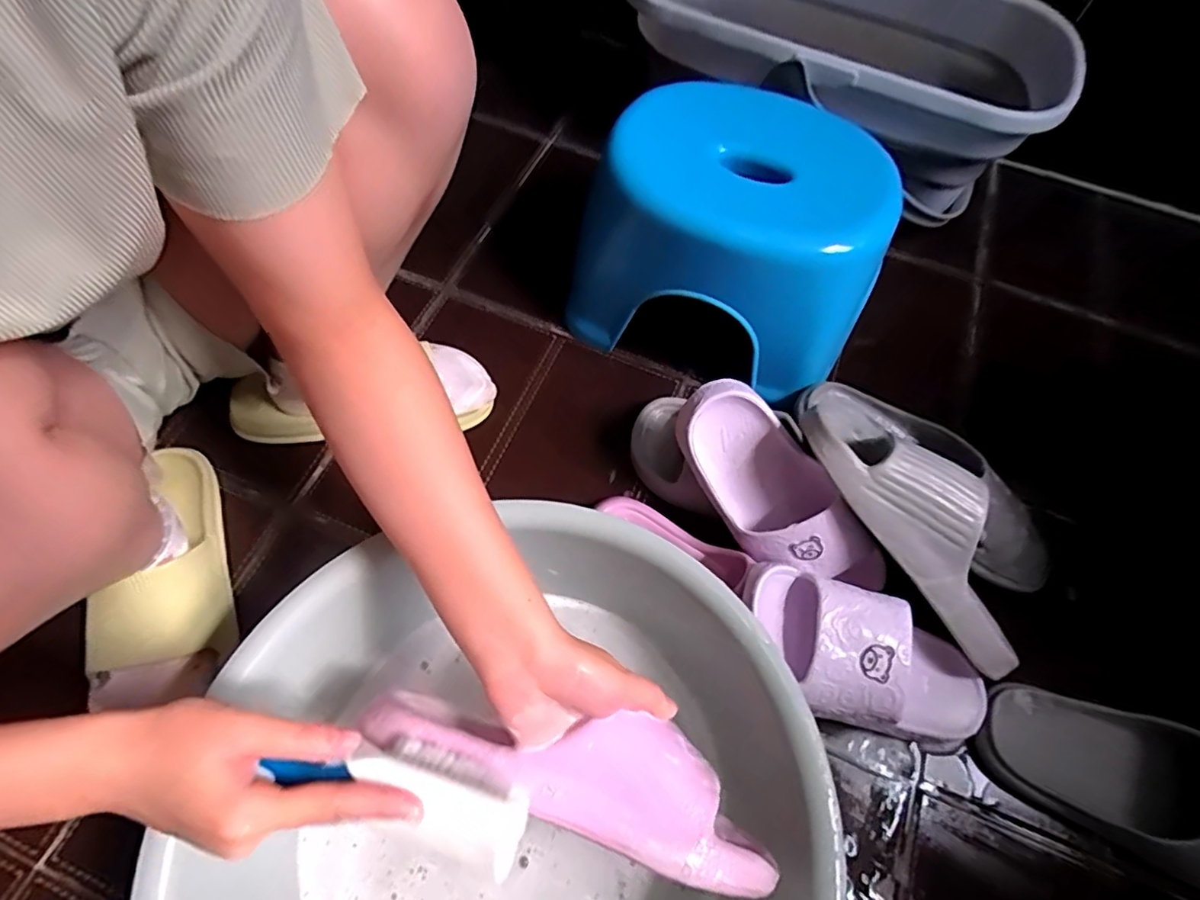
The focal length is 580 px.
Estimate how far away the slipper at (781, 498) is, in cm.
50.1
